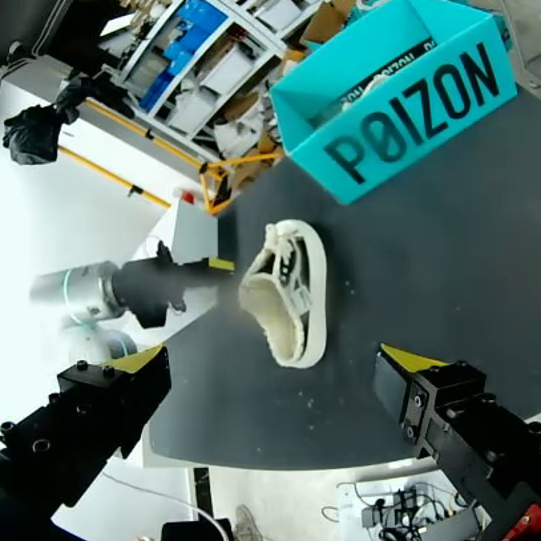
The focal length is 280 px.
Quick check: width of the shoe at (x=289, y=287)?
Close to 0.138 meters.
